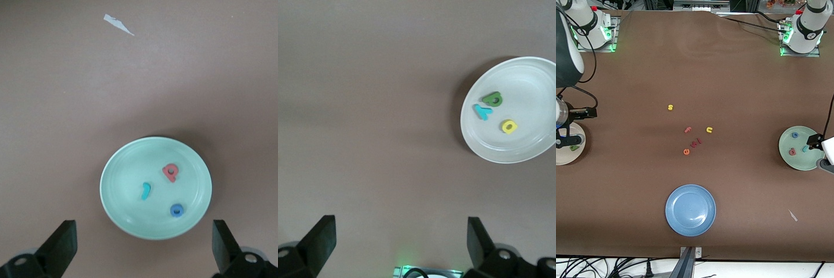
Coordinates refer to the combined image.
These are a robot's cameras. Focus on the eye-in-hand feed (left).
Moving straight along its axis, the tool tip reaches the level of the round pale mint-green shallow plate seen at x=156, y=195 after 261 mm.
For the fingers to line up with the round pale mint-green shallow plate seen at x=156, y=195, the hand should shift 4 mm to the right.
